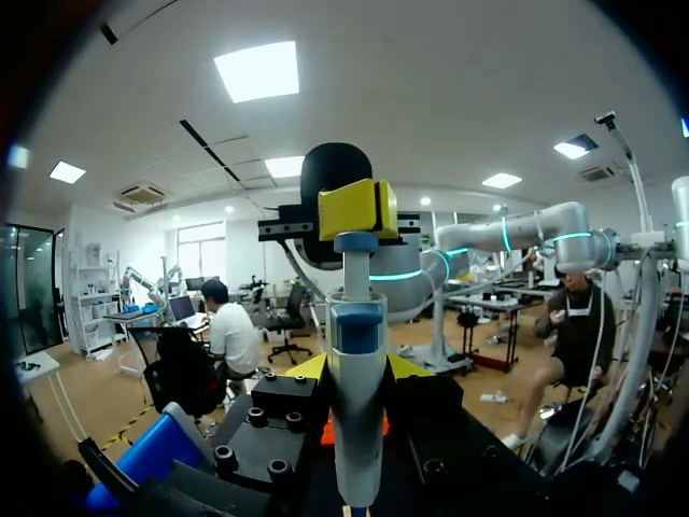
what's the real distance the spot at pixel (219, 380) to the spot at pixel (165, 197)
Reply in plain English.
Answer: My estimate is 3.71 m.
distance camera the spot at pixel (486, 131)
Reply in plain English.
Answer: About 2.01 m from the camera.
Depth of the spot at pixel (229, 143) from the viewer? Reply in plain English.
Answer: Estimated at 2.02 m.
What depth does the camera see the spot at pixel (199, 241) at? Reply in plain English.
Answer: About 4.85 m from the camera.
